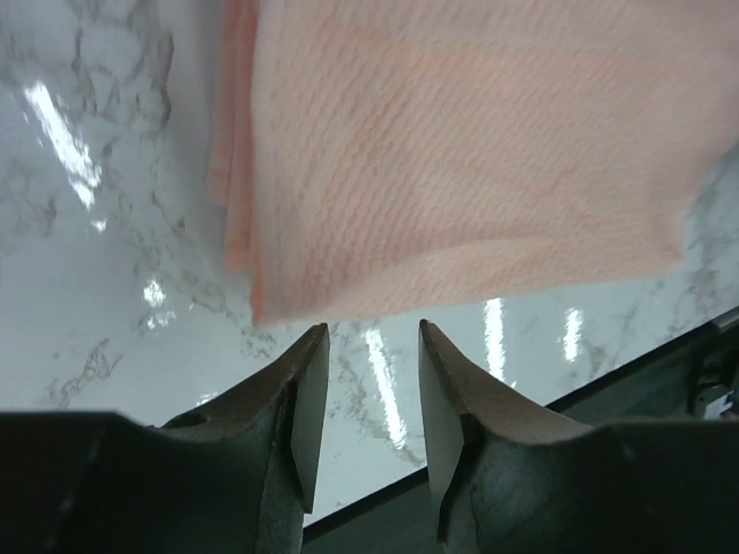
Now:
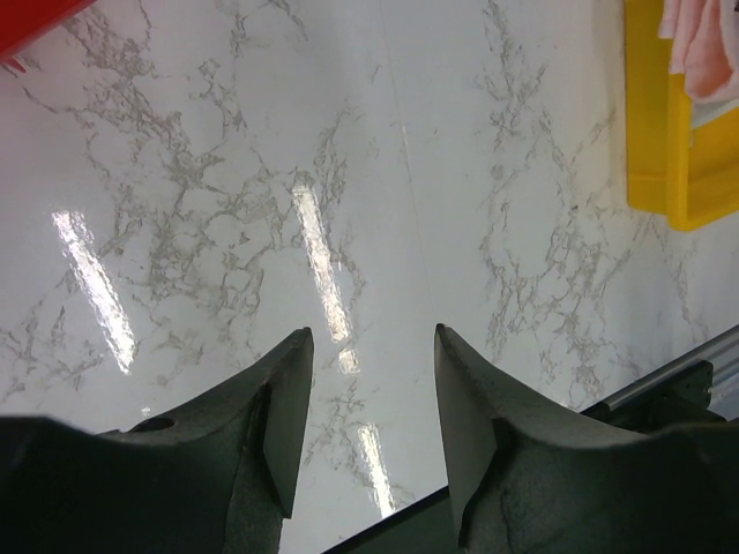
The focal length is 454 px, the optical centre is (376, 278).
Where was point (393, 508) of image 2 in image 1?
[416, 464]
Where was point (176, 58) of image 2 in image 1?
out of view
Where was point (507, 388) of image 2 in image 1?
on the gripper
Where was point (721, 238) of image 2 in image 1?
out of view
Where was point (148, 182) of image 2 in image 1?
out of view
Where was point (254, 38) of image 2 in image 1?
out of view
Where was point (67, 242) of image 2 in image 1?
out of view
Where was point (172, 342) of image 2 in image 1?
out of view
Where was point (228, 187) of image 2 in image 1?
out of view
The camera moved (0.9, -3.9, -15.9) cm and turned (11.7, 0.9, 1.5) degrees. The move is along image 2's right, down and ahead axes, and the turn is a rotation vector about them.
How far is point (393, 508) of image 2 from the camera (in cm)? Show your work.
In image 1: (416, 464)
Lens distortion: small
With the camera's turn undone = (416, 464) rotated by (-11.7, -0.9, -1.5) degrees = (420, 582)
Parallax in y = 582 − 508 = 74 px
Pixels from centre = 582 − 278 = 304 px
Depth = (focal length × move down − pixels from centre × move ahead) ÷ parallax = (454 × (-3.9) − 304 × (-15.9)) ÷ 74 = (-1770.6 − (-4833.6)) ÷ 74 = 3063 ÷ 74 = 41.4 cm
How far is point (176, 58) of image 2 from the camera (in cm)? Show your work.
In image 1: out of view, so can't triangulate
Depth by eye ≈ 25.9 cm
